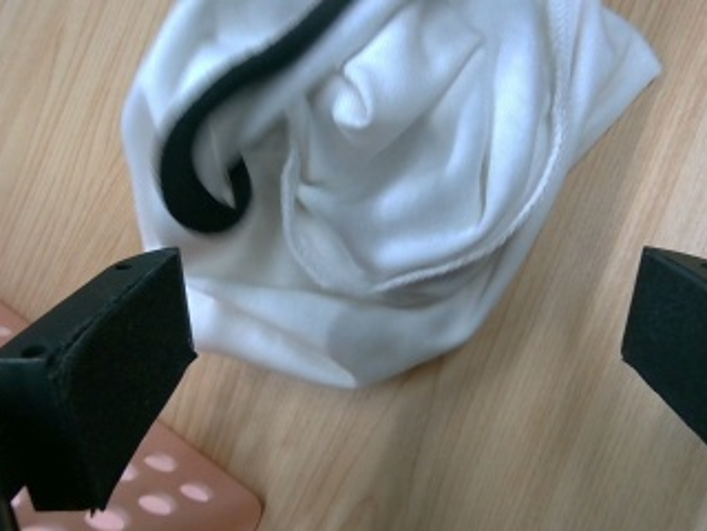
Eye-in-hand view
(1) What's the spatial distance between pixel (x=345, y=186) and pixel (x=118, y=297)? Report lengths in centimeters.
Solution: About 5.3 cm
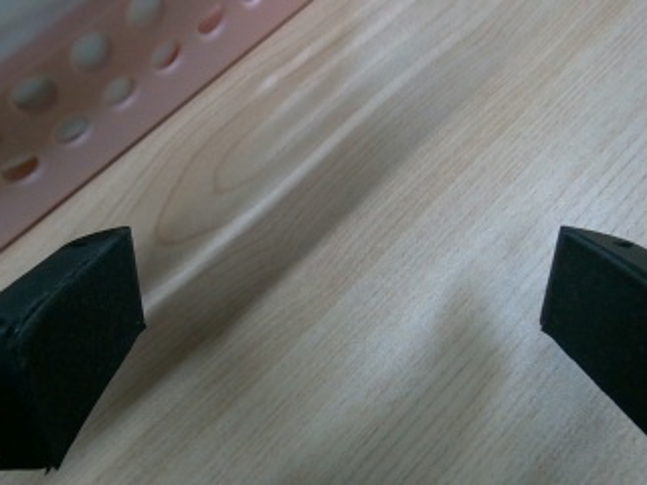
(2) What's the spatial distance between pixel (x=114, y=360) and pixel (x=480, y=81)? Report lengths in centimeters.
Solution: About 12.5 cm
